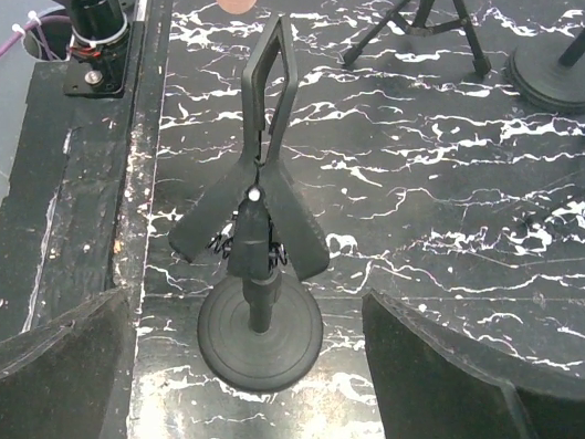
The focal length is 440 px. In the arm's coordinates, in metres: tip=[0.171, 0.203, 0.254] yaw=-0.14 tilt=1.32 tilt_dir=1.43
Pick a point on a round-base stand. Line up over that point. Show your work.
Round-base stand: pixel (267, 362)
Spot straight below the gripper: (245, 388)
Gap right in the image ≈ 0.017 m
Gap up in the image ≈ 0.022 m
Image right, in the arm's axes = (cos(yaw), sin(yaw)) = (cos(-0.14), sin(-0.14)) = (0.990, -0.140)
Image up, in the arm's axes = (-sin(yaw), cos(yaw)) = (0.140, 0.990)
Move = gap right × image right + gap up × image up = 0.017 × (0.990, -0.140) + 0.022 × (0.140, 0.990) = (0.020, 0.019) m
Goal = tip + move = (0.171, 0.203) + (0.020, 0.019) = (0.191, 0.222) m
Distance to move = √(0.020² + 0.019²) = 0.028 m
Already lined up (within 0.02 m)? 0.028 ≥ 0.02, so no
